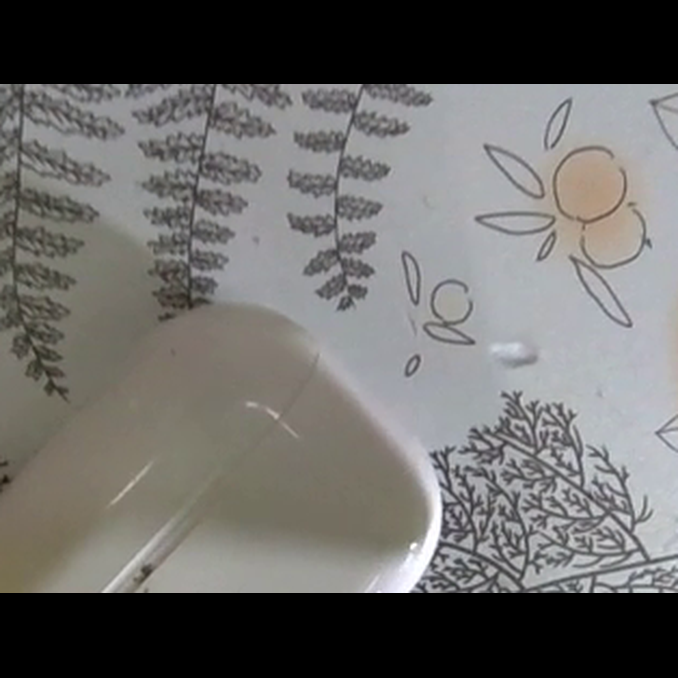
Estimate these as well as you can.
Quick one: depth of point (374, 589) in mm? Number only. 100
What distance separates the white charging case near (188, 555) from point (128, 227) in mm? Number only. 40
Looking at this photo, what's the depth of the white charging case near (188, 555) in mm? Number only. 93
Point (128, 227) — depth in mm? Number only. 103
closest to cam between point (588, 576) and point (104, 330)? point (104, 330)
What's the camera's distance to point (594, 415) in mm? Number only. 122
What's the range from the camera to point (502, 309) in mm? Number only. 116
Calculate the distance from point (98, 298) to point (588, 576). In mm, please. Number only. 81
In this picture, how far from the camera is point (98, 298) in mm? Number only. 104
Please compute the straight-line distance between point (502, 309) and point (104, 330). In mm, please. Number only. 53
